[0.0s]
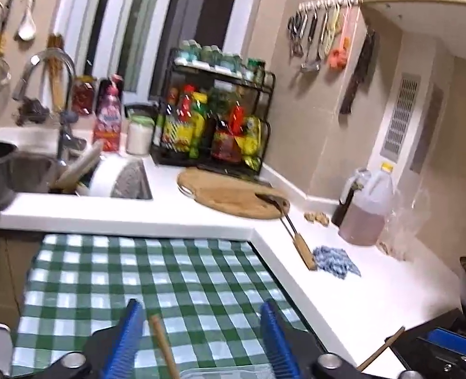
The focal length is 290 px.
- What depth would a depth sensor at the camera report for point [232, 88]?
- Roughly 1094 mm
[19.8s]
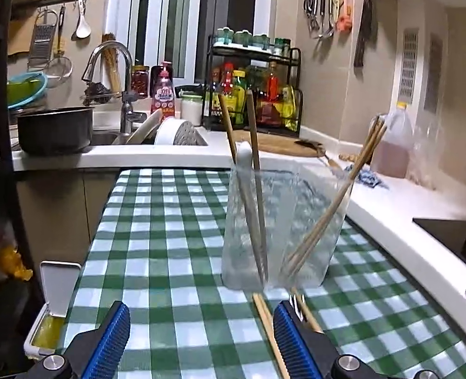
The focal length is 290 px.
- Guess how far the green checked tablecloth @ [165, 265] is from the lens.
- Roughly 371 mm
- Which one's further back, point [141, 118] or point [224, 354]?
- Point [141, 118]
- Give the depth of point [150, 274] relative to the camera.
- Roughly 347 mm
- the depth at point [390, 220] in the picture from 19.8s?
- Roughly 485 mm
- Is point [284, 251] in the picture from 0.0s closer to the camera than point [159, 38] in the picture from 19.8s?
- Yes
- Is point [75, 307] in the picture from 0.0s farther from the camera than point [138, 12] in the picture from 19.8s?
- No
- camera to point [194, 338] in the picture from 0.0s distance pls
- Roughly 391 mm
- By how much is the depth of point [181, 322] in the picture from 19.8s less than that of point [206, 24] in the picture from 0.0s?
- 810 mm
